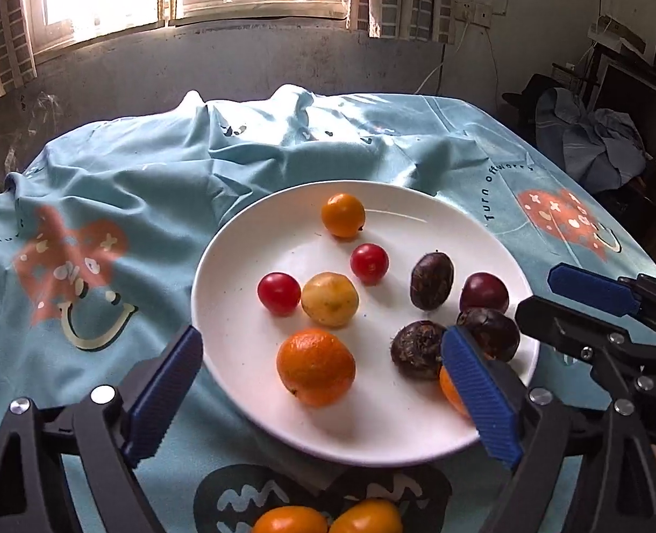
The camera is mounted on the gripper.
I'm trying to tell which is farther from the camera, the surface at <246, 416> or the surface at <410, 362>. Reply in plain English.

Between the surface at <246, 416> and the surface at <410, 362>, the one lying at greater depth is the surface at <410, 362>.

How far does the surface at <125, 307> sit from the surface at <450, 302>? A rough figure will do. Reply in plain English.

As the crow flies, the surface at <450, 302> to the surface at <125, 307> is 263 mm.

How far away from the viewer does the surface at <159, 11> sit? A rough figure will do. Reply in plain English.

From where the picture was taken, the surface at <159, 11> is about 607 mm away.

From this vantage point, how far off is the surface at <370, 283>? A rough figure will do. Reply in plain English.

The surface at <370, 283> appears at a camera distance of 258 mm.

